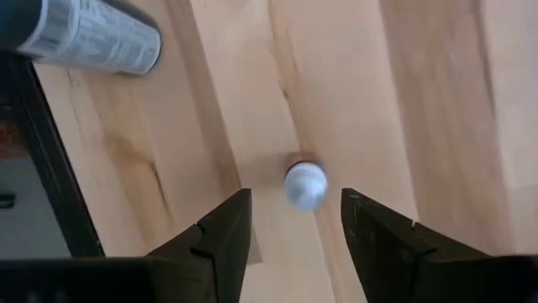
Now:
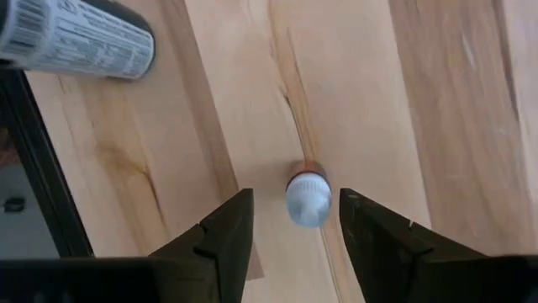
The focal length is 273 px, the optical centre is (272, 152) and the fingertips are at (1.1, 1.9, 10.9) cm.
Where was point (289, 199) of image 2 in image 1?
[288, 185]
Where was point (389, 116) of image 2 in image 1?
[380, 112]
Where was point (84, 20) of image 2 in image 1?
[102, 19]
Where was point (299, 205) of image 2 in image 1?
[297, 190]
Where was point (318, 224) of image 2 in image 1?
[313, 206]
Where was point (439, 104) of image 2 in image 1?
[424, 100]
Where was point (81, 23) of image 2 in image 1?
[99, 22]
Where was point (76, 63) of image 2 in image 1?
[93, 59]
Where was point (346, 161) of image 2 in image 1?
[340, 152]
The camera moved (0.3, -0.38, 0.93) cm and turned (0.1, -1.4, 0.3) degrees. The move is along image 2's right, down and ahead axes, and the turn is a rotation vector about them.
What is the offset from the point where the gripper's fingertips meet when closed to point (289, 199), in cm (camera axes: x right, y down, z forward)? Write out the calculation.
Same point in image 1: (288, 185)
Lens distortion: small
With the camera's turn undone = (288, 185) rotated by (-0.1, 1.4, -0.3) degrees = (295, 185)
Parallax in y = 185 − 199 = -14 px
Pixels from centre = 185 − 152 = 33 px
Depth = (focal length × move down − pixels from centre × move ahead) / parallax = (273 × (-0.38) − 33 × 0.93) / (-14) = (-103.74 − 30.69) / (-14) = -134.43 / (-14) = 9.6 cm
Right of the camera = (x − centre x) × depth / focal length = (289 − 272) × 9.6 / 273 = 0.6 cm
Down from the camera = (y − centre y) × depth / focal length = (199 − 152) × 9.6 / 273 = 1.7 cm
From the fingertips = (right, down, depth) − fingertips = (0.6, 1.7, 9.6) − (1.1, 1.9, 10.9) = (-0.5, -0.2, -1.3) cm
If I closed now, would that point be between the fingertips? yes
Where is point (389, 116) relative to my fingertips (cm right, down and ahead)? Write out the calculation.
Same point in image 1: (380, 112)
Lens distortion: small
With the camera's turn undone = (380, 112) rotated by (-0.1, 1.4, -0.3) degrees = (388, 111)
Parallax in y = 111 − 116 = -5 px, too small to triangulate
Depth by eye ≈ 12.1 cm
Right of the camera = (x − centre x) × depth / focal length = (389 − 272) × 12.1 / 273 = 5.2 cm
Down from the camera = (y − centre y) × depth / focal length = (116 − 152) × 12.1 / 273 = -1.6 cm
From the fingertips = (right, down, depth) − fingertips = (5.2, -1.6, 12.1) − (1.1, 1.9, 10.9) = (4.1, -3.5, 1.2) cm
If I closed now, would that point be between the fingertips? no
